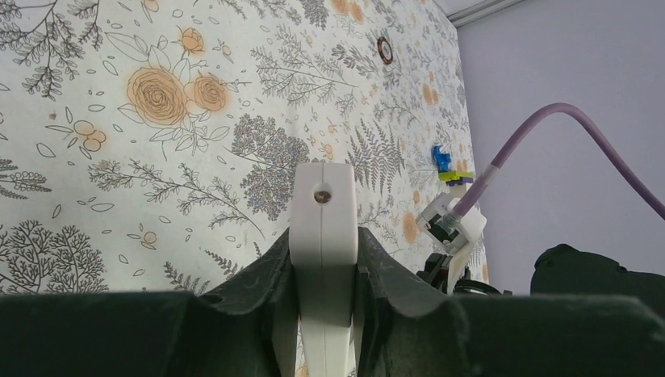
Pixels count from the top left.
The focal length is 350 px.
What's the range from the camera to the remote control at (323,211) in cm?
From the viewpoint of this photo, the remote control at (323,211) is 10.8 cm away.
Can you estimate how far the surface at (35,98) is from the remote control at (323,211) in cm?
Measured in 3D, the distance from the remote control at (323,211) to the surface at (35,98) is 17.4 cm.
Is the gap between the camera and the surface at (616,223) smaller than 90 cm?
Yep
